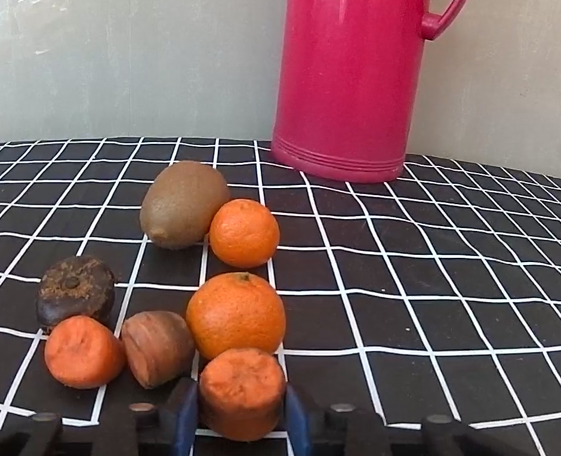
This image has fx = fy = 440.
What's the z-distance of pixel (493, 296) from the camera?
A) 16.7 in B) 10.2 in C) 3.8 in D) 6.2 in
B
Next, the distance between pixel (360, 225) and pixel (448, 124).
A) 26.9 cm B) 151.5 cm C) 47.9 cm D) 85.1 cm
A
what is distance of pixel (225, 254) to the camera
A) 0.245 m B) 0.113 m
A
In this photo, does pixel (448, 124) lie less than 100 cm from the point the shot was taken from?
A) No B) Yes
B
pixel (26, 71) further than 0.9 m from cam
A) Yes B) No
B
